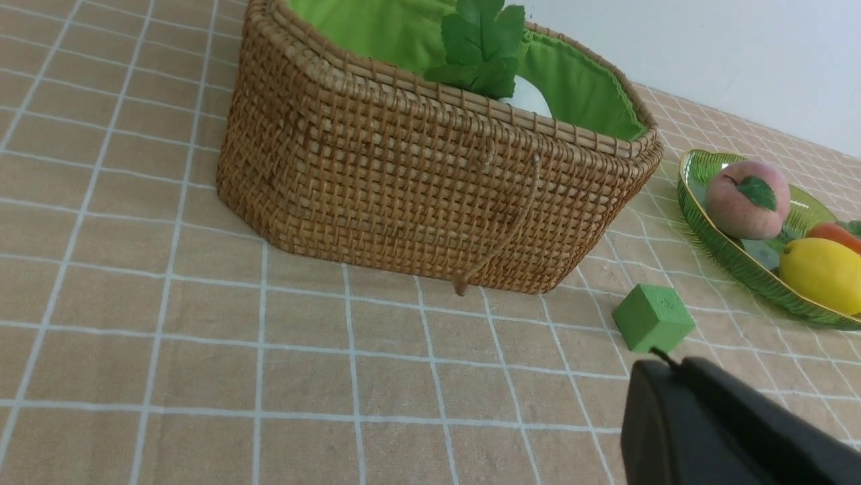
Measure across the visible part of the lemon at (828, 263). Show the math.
Real size ≈ 5.6 cm
Edge pixels: (813, 301), (837, 242)
Apparent size = √((837 − 813)² + (301 − 242)²) = 64 px
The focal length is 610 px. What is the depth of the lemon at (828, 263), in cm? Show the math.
Depth = focal length × real size ÷ apparent size = 610 × 5.6 ÷ 64 = 53.4 cm
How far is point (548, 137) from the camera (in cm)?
32.4
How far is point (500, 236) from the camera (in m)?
0.36
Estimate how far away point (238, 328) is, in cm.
32.3
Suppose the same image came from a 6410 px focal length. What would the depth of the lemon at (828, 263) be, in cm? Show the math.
Depth = focal length × real size ÷ apparent size = 6410 × 5.6 ÷ 64 = 560.9 cm
